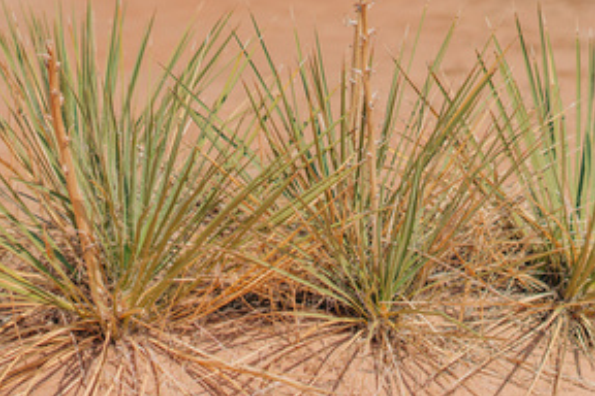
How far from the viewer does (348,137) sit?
9.66 feet

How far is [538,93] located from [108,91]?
134cm

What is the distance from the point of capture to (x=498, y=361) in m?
3.01

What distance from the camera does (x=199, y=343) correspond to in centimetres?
301

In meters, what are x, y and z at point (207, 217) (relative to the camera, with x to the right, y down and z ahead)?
(-0.27, 0.06, 3.10)

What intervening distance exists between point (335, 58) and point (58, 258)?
3.23 metres

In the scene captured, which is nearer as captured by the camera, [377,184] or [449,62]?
[377,184]

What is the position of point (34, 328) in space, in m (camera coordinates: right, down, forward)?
(-0.74, 0.37, 3.00)

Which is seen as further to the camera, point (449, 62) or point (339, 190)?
point (449, 62)

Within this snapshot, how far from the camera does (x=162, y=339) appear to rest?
116 inches

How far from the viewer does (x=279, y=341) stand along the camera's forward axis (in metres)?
3.03

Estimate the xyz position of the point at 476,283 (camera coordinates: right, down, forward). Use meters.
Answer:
(0.55, 0.26, 3.10)

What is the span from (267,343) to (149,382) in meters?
0.36

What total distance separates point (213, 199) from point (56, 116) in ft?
1.74

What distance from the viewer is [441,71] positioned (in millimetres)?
5730

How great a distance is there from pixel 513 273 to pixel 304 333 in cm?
66

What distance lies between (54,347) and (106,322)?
16 centimetres

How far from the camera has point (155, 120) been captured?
3.02 meters

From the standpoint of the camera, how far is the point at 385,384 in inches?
115

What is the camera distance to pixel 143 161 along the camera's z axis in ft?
9.90
